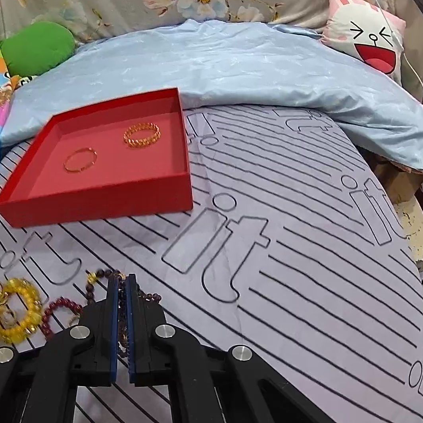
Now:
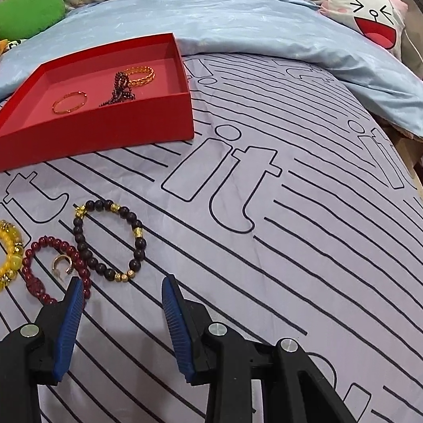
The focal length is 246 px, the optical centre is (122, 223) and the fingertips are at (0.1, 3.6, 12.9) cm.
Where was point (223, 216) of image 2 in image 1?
[212, 287]
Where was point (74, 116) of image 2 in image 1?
[86, 190]
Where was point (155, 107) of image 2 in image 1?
[158, 185]
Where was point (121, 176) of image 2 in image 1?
[127, 246]
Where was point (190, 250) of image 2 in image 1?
[182, 316]
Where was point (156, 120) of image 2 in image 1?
[159, 195]
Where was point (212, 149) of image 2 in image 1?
[208, 221]
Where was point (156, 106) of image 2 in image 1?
[159, 185]
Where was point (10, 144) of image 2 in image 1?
[27, 206]
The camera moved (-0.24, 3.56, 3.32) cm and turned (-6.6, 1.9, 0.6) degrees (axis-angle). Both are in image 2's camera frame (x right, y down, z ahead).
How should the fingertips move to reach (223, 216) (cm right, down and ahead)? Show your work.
Same point in image 1: (212, 287)
Lens distortion: too large to triangulate
Depth by eye ≈ 16.5 cm
Right of the camera ≈ 7.2 cm
Down from the camera ≈ -0.5 cm
From the fingertips = (right, down, depth) − fingertips = (7.2, -0.5, 16.5) − (0.1, 3.6, 12.9) = (7.1, -4.1, 3.6) cm
Between the fingers? no
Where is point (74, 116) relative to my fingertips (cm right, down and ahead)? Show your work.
Same point in image 1: (86, 190)
Lens distortion: too large to triangulate
Depth by eye ≈ 20.1 cm
Right of the camera ≈ -4.3 cm
Down from the camera ≈ -9.5 cm
From the fingertips = (right, down, depth) − fingertips = (-4.3, -9.5, 20.1) − (0.1, 3.6, 12.9) = (-4.4, -13.1, 7.2) cm
Between the fingers? no
